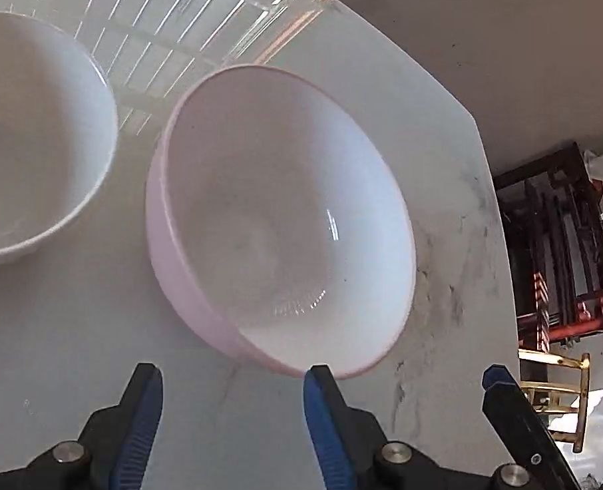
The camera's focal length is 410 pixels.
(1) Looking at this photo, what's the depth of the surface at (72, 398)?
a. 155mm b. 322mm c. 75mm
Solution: a
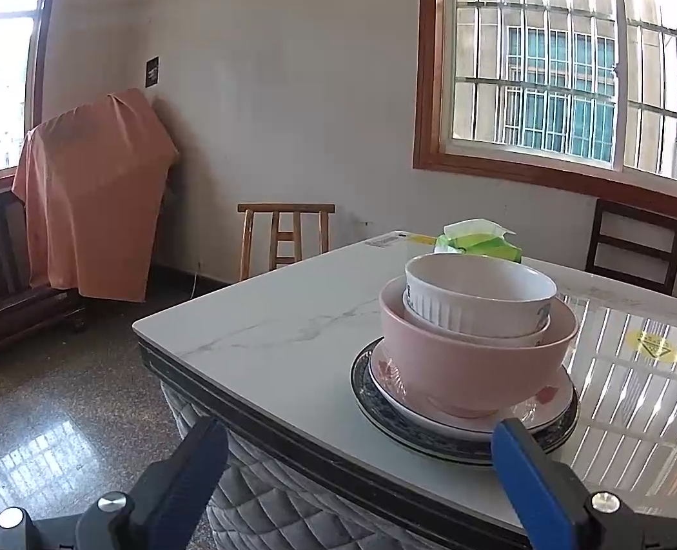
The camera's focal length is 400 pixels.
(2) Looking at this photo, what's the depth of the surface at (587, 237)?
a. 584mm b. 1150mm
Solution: b
